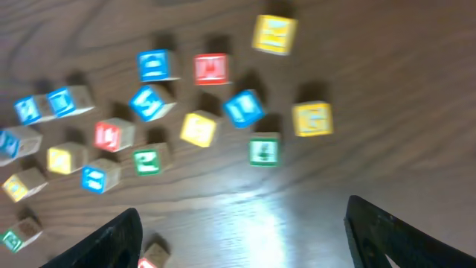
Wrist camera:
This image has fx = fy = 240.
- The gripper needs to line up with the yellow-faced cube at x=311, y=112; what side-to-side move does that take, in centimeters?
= right by 7.2
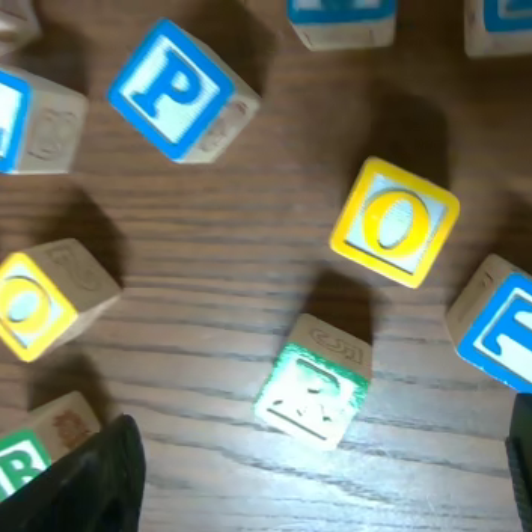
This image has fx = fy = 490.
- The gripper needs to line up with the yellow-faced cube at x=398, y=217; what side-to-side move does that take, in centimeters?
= right by 2.5
